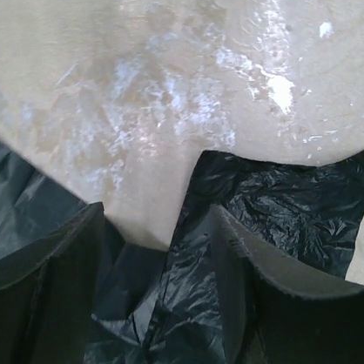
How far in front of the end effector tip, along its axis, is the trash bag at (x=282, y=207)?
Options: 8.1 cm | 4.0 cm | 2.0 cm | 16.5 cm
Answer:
4.0 cm
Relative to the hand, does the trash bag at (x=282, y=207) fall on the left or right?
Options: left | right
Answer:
right
